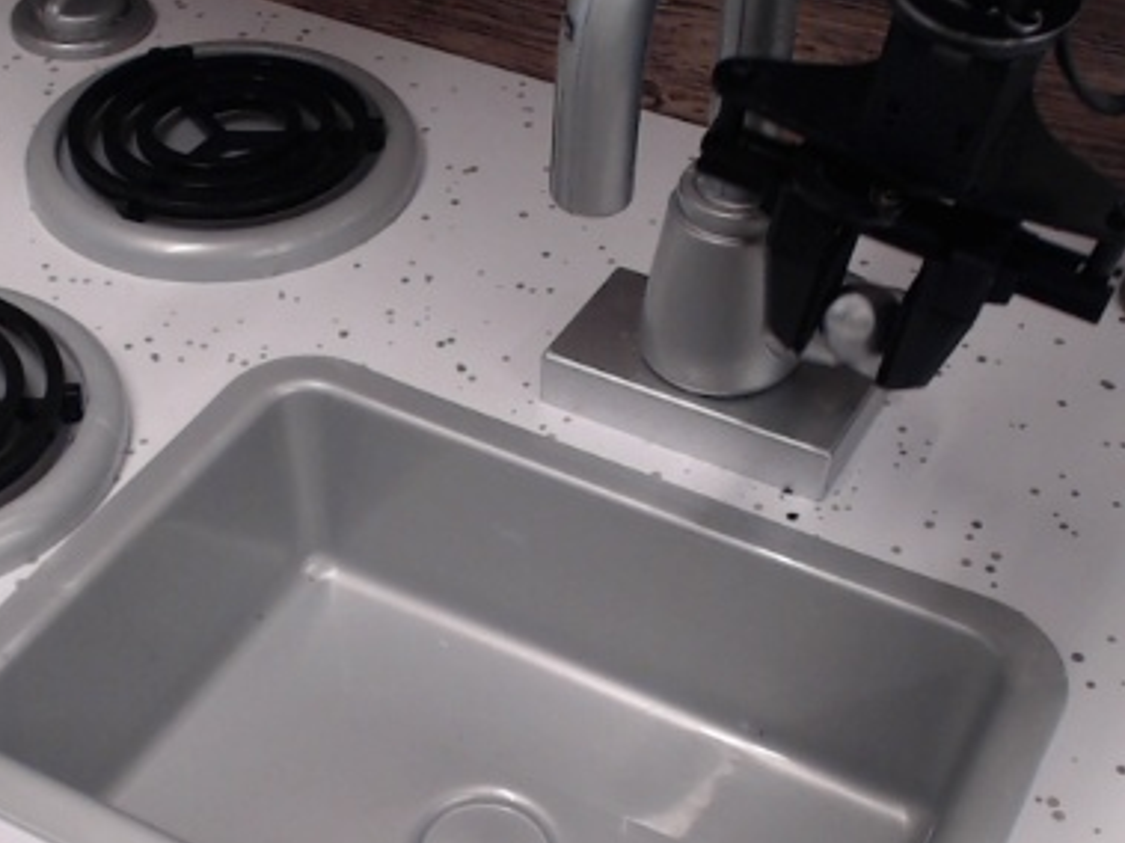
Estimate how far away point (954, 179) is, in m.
0.40
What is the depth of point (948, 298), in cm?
41.7
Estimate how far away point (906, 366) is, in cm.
44.1
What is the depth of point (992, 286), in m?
0.41
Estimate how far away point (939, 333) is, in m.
0.43
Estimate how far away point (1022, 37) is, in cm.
35.9
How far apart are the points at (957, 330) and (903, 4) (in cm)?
8.7
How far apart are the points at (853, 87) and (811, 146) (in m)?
0.02
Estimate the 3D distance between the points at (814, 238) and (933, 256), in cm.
2.8
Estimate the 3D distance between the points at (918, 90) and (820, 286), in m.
0.07
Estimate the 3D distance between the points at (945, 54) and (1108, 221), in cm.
5.6
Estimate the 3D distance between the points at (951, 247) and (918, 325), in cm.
2.2
